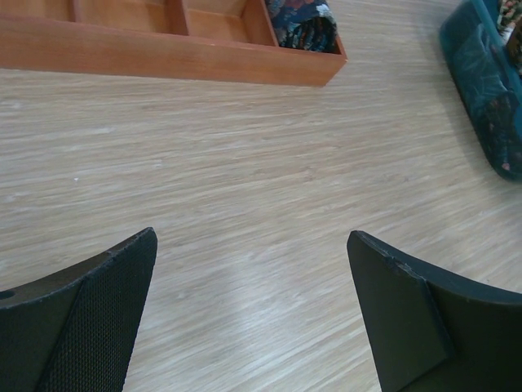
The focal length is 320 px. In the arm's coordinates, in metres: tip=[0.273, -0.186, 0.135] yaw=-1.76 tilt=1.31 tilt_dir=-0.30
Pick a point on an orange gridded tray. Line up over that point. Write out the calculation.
Orange gridded tray: at (164, 53)
Going straight down, the gripper lands at: (195, 277)
Gap right in the picture ≈ -0.049 m
Gap up in the picture ≈ 0.178 m
Picture right, in the arm's axes = (cos(yaw), sin(yaw)) = (cos(-1.76), sin(-1.76)) = (-0.188, -0.982)
Picture up, in the arm's axes = (-sin(yaw), cos(yaw)) = (0.982, -0.188)
Move = gap right × picture right + gap up × picture up = -0.049 × (-0.188, -0.982) + 0.178 × (0.982, -0.188) = (0.184, 0.015) m
Goal = tip + move = (0.273, -0.186) + (0.184, 0.015) = (0.457, -0.171) m
Distance to move = √(0.184² + 0.015²) = 0.185 m
Lined up before the move (within 0.02 m)? 0.185 ≥ 0.02, so no
